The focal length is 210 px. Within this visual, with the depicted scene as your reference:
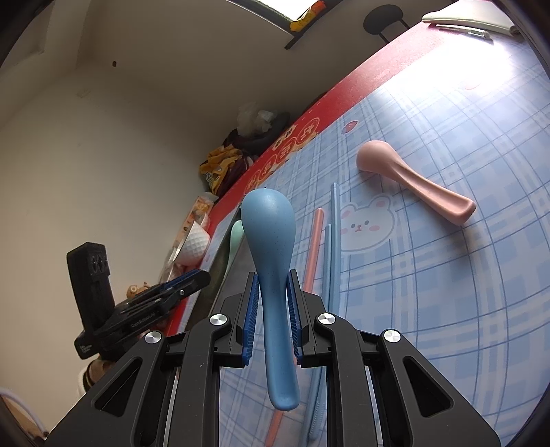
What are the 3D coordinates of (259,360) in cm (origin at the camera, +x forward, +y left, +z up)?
(17.2, 1.1, -12.3)

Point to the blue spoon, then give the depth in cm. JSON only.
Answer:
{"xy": [270, 248], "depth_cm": 12.3}

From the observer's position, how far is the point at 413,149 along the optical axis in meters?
0.141

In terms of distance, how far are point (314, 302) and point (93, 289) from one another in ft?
0.642

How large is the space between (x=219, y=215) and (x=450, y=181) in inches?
26.50

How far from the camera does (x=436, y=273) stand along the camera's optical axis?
0.288 feet

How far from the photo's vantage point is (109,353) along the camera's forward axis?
0.133 metres

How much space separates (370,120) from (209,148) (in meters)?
1.238

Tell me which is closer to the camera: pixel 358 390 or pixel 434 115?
pixel 358 390

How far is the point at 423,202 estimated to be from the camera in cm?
11.5

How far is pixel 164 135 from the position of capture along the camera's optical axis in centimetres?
110.3

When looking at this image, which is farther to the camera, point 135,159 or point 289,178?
point 135,159

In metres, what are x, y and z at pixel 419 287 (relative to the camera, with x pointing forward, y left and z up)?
(0.093, -0.082, -0.032)

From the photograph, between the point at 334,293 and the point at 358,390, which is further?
the point at 334,293

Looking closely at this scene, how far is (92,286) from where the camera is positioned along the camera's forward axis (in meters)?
0.143

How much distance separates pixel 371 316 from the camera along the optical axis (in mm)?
111

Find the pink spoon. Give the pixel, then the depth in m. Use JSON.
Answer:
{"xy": [413, 182], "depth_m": 0.123}

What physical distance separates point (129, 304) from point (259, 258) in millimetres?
197

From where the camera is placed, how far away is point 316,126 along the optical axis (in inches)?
14.53
